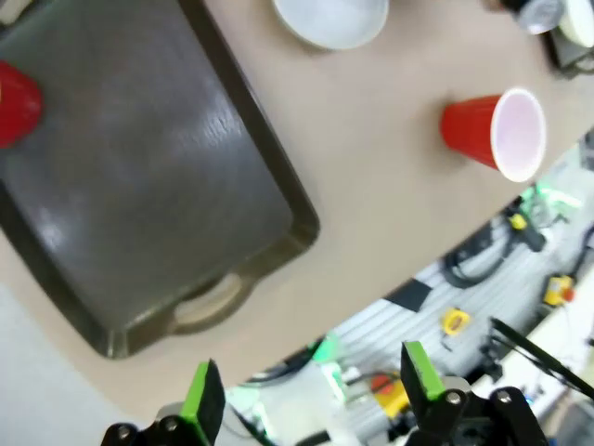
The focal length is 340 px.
Question: What's the distance to pixel (163, 315) from the camera position in centimeters?
Answer: 34.0

Question: What's the distance to pixel (378, 83) from the camera position in centimeters?
Answer: 33.8

Question: What's the distance to pixel (60, 85) from the camera position in centimeters?
Answer: 24.3

